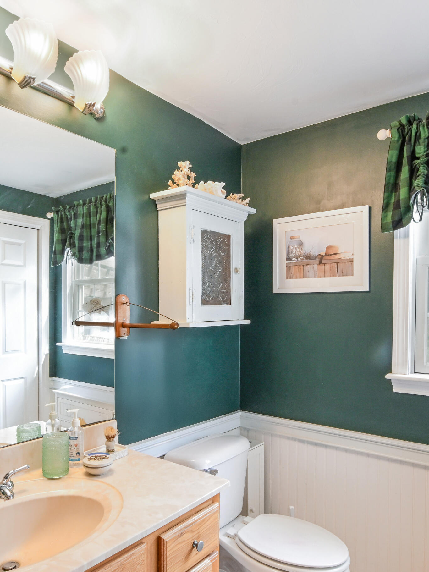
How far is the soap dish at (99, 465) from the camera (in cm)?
135.4
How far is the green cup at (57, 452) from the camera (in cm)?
133.7
